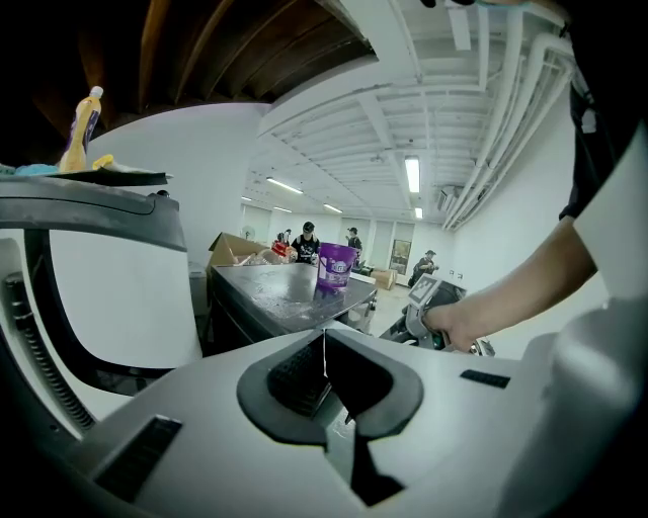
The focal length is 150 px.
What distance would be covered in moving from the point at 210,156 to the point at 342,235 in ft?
14.847

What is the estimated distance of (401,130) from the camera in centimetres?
149.0

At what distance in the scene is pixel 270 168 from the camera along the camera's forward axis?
130.62 inches

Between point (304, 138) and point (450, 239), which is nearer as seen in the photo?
point (304, 138)

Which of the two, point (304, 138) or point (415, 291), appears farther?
point (304, 138)

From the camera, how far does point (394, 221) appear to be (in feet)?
15.780

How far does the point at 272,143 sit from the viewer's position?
6.926 ft

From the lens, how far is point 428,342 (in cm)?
18.2

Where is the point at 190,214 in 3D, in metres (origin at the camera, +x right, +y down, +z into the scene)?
(-1.131, -0.363, 1.053)

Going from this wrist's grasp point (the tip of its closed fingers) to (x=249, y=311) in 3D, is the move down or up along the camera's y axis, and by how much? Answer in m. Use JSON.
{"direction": "down", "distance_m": 0.083}

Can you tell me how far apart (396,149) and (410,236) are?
3.621 metres

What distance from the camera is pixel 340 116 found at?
1.504 metres

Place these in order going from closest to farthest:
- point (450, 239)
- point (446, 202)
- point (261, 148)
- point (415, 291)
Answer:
point (415, 291) < point (261, 148) < point (446, 202) < point (450, 239)

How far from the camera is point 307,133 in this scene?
6.301 feet

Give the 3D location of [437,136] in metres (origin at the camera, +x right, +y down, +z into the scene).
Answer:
(1.464, -1.541, 1.358)

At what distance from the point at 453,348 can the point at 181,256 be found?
1.571ft

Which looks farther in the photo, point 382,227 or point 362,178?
point 382,227

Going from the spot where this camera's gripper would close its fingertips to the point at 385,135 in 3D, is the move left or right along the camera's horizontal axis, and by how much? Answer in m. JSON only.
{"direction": "right", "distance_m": 0.736}

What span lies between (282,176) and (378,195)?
8.948 ft

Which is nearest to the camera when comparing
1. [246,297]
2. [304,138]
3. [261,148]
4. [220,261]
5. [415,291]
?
[415,291]

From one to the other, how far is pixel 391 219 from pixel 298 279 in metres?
4.900

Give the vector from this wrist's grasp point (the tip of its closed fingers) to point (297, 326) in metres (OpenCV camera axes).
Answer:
(-0.059, 0.087, 0.182)

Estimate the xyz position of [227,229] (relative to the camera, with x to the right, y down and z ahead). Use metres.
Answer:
(-0.984, -0.289, 1.424)

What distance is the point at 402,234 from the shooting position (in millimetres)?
4746

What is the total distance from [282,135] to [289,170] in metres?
1.343

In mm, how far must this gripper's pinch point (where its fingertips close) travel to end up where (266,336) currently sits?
269

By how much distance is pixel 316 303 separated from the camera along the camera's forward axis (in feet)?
1.410
